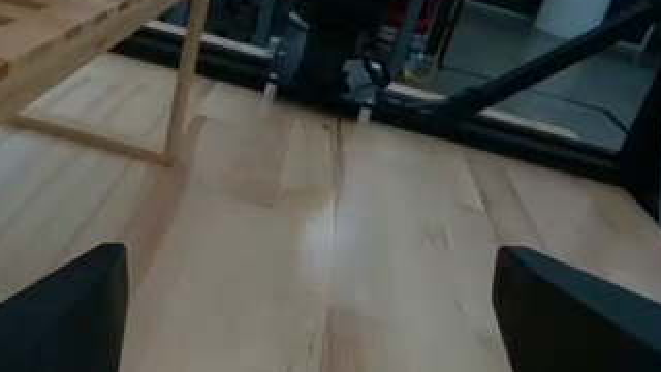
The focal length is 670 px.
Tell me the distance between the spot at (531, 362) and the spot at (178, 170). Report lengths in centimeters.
44.7 cm
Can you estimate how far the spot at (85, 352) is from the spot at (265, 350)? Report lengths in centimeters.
28.5 cm
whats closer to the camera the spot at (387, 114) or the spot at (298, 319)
The spot at (298, 319)
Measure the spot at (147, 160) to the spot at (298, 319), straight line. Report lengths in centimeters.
20.2 cm
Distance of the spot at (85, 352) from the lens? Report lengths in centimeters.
8.4 cm
